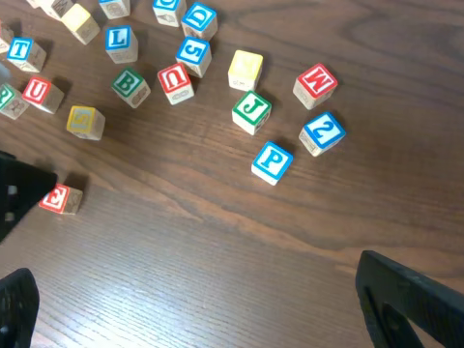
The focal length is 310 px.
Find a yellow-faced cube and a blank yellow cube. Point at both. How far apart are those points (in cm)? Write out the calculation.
Yellow-faced cube: at (245, 71), depth: about 33.3 cm
Blank yellow cube: at (77, 19), depth: about 38.4 cm
Gap in the image plane: about 21.2 cm
Depth gap = 38.4 - 33.3 = 5.1 cm
Total distance = sqrt(gap in the image plane^2 + depth gap^2) = sqrt(21.2^2 + 5.1^2) = 21.8 cm
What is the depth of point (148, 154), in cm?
36.5
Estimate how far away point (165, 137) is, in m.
0.365
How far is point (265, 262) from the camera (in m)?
0.319
